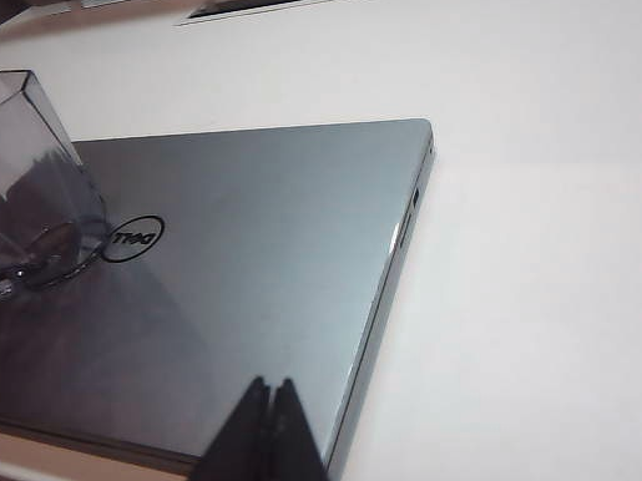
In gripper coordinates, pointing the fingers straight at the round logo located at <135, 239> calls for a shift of 10.9 centimetres to the left and 12.3 centimetres down.
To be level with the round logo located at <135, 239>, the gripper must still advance 20.3 centimetres.
